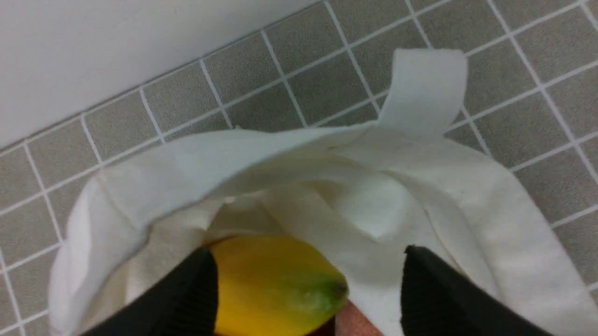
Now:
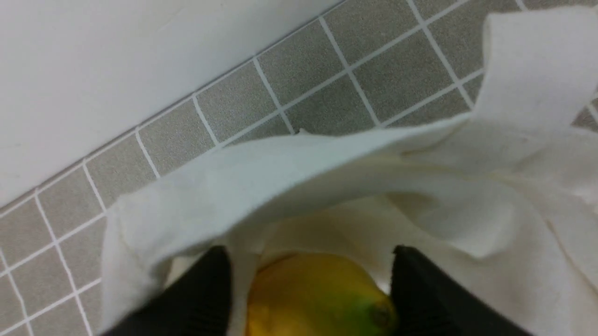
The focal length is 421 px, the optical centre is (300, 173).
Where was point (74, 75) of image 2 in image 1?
[32, 57]
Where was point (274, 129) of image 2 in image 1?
[215, 123]
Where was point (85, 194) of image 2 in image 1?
[23, 173]
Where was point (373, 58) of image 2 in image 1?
[305, 70]
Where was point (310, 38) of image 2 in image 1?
[252, 47]
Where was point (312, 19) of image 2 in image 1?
[255, 32]
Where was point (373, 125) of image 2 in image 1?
[302, 126]
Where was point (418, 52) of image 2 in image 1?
[342, 70]
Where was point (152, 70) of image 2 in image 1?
[105, 60]
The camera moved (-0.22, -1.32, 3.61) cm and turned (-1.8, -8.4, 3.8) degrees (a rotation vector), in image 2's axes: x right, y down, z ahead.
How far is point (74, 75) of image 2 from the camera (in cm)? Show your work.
In image 1: (32, 57)
Lens distortion: small
Without the rotation = (32, 57) rotated by (1.8, 8.4, -3.8) degrees = (103, 67)
Shift in x = 103 - 74 = 29 px
Pixels from centre = 103 - 300 = -197 px
Depth = (focal length * move right - pixels from centre * move ahead) / shift = (421 * (-0.22) - (-197) * 3.61) / 29 = (-92.62 - (-711.17)) / 29 = 618.55 / 29 = 21.3 cm
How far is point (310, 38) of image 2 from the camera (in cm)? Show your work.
In image 1: (252, 47)
Lens distortion: small
Without the rotation = (252, 47) rotated by (1.8, 8.4, -3.8) degrees = (305, 35)
Shift in x = 305 - 310 = -5 px, too small to triangulate
Depth: about 26.1 cm
